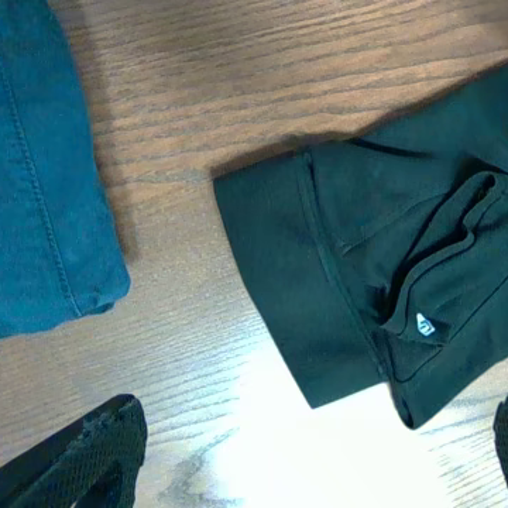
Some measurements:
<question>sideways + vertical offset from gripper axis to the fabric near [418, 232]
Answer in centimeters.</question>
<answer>Right 7.4cm; down 6.7cm.</answer>
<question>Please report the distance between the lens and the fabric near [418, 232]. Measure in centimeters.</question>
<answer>35.2cm.</answer>
